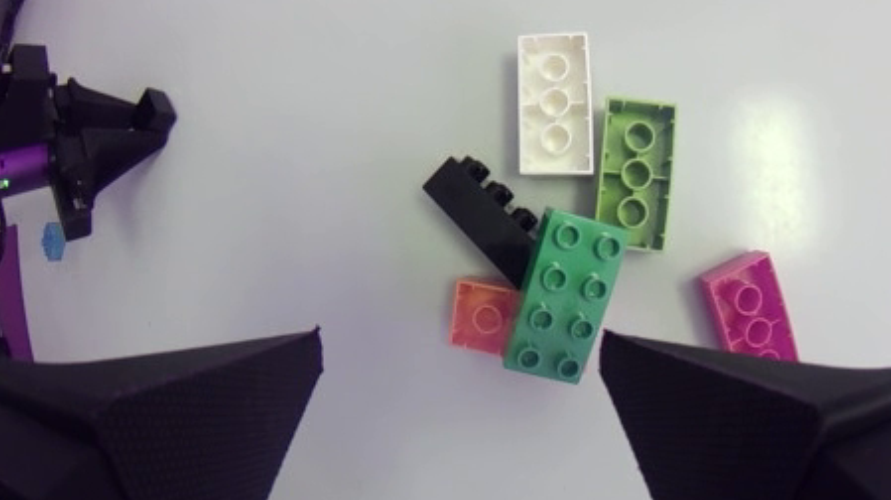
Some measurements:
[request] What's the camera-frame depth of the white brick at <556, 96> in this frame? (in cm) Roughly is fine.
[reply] The camera is 19 centimetres from the white brick at <556, 96>.
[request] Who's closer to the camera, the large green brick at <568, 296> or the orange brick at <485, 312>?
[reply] Closer: the large green brick
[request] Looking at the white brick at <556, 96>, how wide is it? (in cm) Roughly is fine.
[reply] Best guess: 3 centimetres.
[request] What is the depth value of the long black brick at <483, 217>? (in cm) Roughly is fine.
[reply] 19 centimetres.
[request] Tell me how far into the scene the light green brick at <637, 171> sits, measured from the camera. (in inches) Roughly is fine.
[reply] Its depth is about 7 inches.
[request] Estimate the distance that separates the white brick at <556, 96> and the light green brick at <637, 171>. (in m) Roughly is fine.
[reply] I'd say 0.05 metres.
